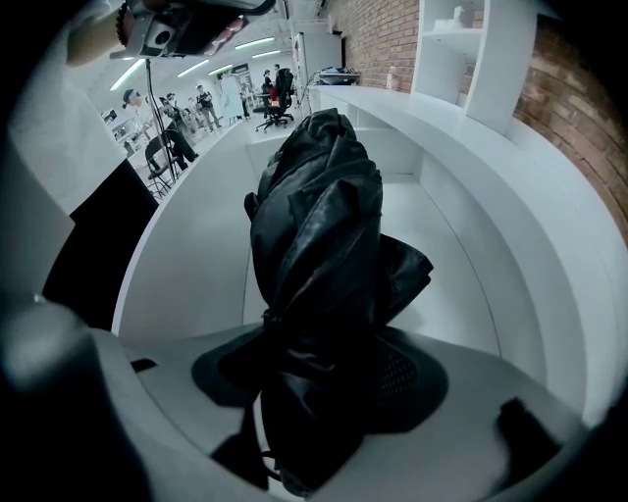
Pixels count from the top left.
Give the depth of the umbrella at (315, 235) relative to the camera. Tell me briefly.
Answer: The depth is 6.1 centimetres.
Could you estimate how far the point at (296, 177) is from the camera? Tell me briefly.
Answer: That's 6.8 centimetres.
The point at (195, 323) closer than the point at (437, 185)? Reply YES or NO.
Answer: YES.
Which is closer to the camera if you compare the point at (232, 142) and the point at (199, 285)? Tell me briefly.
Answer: That's the point at (199, 285).
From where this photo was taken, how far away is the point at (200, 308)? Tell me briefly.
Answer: Maybe 8.0 centimetres.
